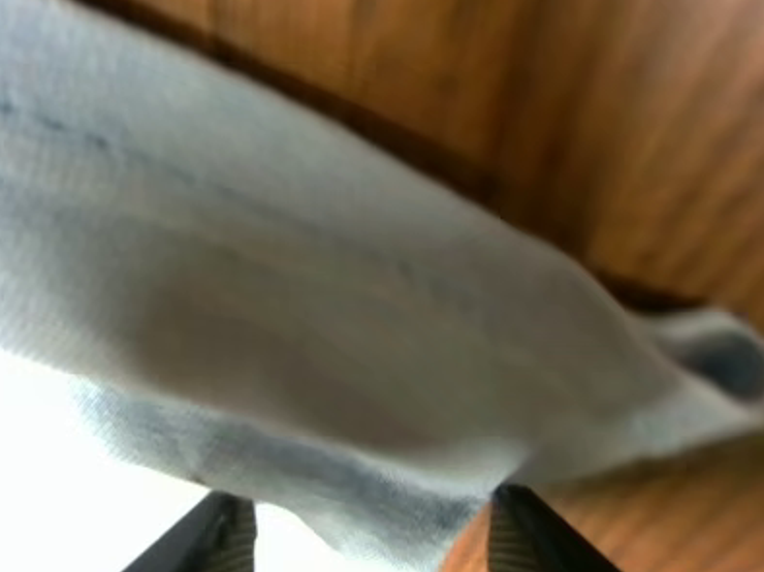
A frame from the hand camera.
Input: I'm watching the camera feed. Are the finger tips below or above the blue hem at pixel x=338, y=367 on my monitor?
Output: Below
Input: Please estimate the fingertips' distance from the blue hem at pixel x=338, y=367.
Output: About 1.5 in
